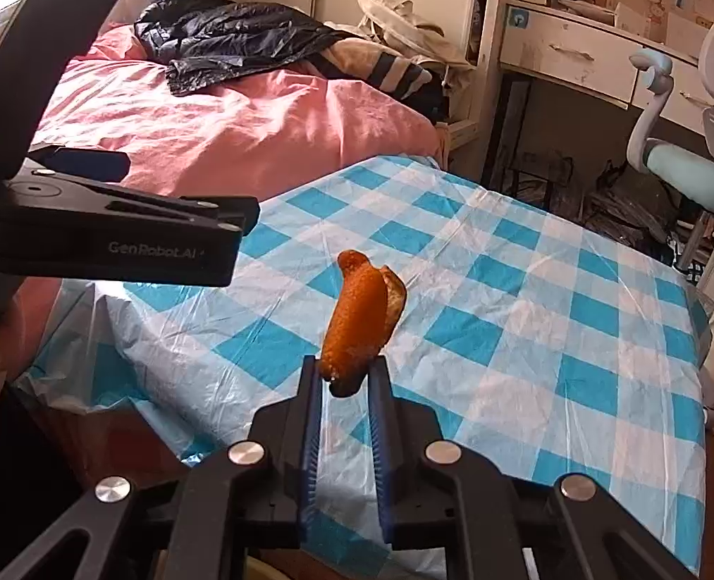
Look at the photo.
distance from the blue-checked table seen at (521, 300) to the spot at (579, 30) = 40.1 inches
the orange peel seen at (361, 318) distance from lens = 4.3 inches
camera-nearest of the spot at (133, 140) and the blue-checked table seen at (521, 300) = The blue-checked table seen at (521, 300)
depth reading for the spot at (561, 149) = 61.4 inches
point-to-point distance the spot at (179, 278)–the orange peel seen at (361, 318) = 2.2 inches
